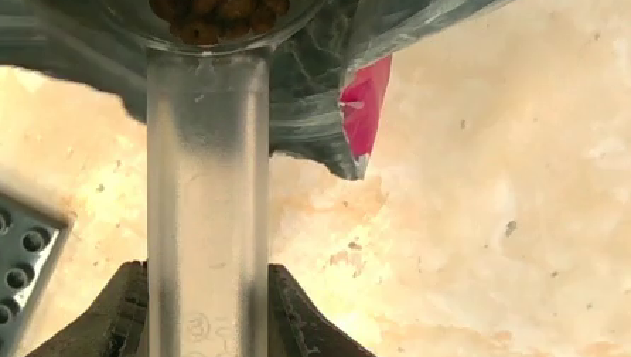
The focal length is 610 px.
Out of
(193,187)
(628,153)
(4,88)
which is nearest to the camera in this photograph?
(193,187)

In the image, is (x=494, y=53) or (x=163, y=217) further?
(x=494, y=53)

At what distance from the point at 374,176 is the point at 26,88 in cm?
13.7

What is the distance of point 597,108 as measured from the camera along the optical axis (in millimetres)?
243

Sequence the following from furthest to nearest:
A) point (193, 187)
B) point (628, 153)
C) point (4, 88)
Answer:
point (628, 153), point (4, 88), point (193, 187)

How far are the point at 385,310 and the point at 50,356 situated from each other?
17.5 cm

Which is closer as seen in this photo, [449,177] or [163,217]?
[163,217]

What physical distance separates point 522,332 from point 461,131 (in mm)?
84

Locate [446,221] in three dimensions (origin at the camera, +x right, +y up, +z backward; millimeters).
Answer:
(49, -17, -244)

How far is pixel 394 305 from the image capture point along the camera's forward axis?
9.69 inches

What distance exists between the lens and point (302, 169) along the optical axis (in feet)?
0.771

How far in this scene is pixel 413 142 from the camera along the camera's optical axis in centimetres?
23.8

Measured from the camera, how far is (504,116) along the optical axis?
0.240 m

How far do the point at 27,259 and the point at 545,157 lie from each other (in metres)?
0.200

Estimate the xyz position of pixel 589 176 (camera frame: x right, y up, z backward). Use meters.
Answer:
(0.102, 0.001, -0.246)

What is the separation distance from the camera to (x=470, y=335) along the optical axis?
0.251 metres

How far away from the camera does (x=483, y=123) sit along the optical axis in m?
0.240

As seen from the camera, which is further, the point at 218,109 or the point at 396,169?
the point at 396,169

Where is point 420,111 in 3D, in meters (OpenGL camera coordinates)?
(0.038, 0.025, -0.237)

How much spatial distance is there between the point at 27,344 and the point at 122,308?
2.8 centimetres

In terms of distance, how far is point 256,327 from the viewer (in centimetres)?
11.9

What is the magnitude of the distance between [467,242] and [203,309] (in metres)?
0.152

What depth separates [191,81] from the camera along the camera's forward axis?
0.114m
